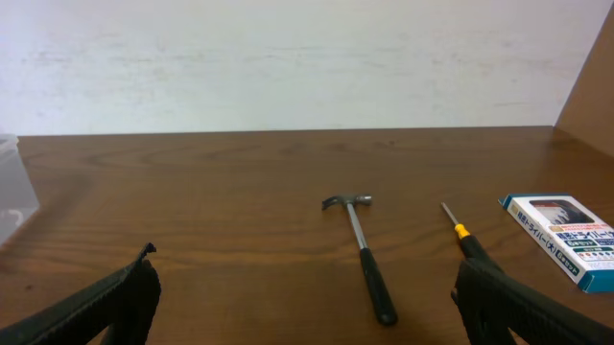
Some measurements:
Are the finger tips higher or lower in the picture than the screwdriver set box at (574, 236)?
The finger tips are lower in the picture.
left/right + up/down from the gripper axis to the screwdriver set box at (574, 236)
It's 28 centimeters to the right and 13 centimeters down.
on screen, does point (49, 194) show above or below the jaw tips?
Point (49, 194) appears above the jaw tips in the picture.
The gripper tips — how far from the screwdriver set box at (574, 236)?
Close to 37 centimeters.
